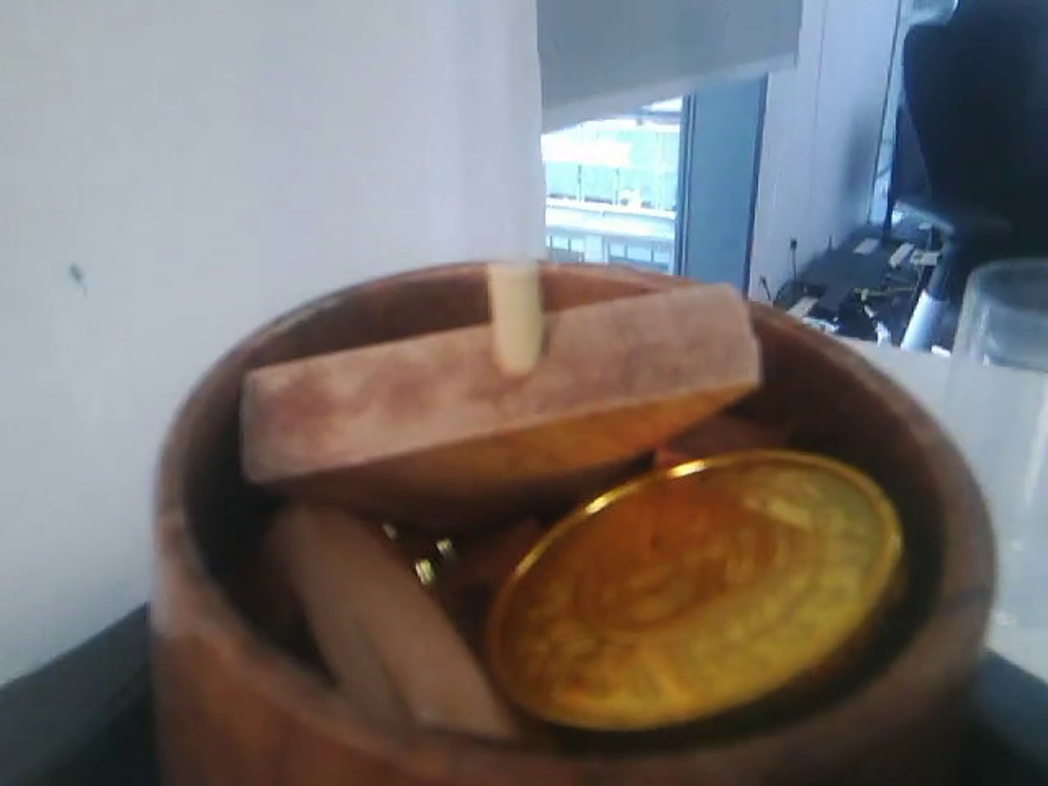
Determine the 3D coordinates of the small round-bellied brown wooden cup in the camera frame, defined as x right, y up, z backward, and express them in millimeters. [-21, -28, -63]
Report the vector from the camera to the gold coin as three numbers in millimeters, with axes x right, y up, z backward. [20, -23, -85]
